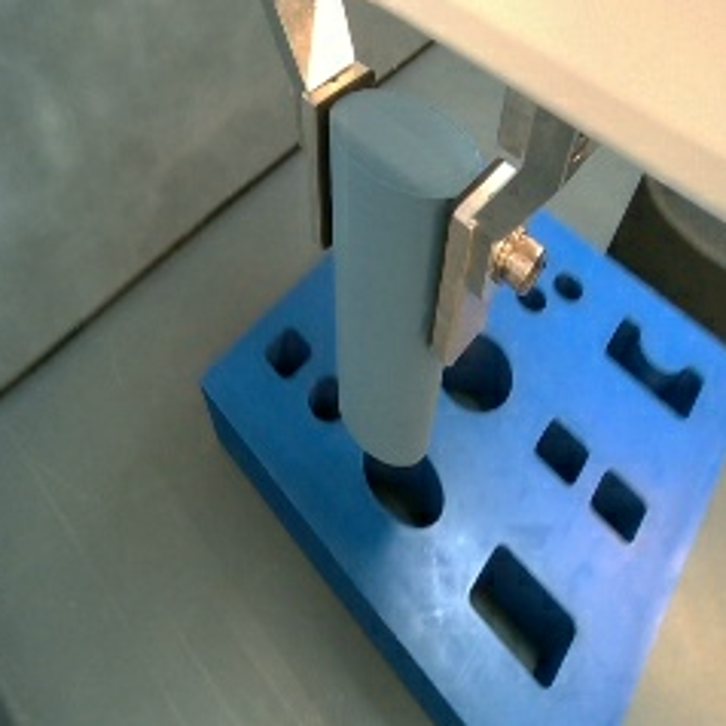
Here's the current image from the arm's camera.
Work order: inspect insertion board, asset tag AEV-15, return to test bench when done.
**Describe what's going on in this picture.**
A robot gripper holds a smooth grey peg with an oval top above a blue board full of differently shaped holes.

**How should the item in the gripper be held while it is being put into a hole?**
Upright and lined up with the hole

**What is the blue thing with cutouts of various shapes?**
It is a board with holes for inserting differently shaped pieces.

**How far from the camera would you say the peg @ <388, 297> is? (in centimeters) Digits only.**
13.6

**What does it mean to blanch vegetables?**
Boil briefly, then cool in ice water

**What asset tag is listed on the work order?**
AEV-15

